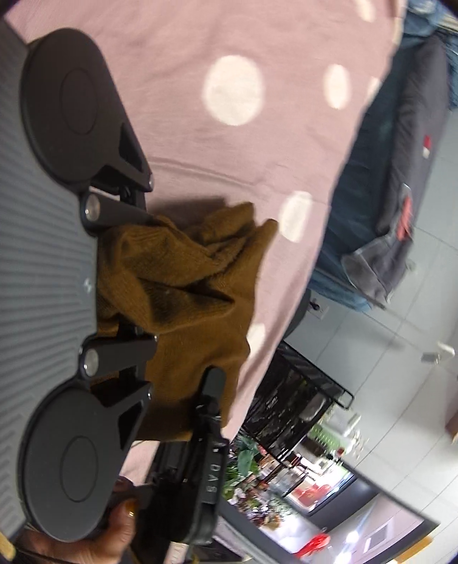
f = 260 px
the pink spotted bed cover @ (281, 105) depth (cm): 20.4
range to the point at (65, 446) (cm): 4.2
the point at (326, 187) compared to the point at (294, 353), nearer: point at (326, 187)
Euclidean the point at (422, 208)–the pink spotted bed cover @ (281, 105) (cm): 136.2
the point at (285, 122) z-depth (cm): 21.9
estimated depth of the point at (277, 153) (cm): 23.4
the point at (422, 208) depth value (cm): 111.5
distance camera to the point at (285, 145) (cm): 23.5
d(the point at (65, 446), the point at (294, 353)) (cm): 127.4
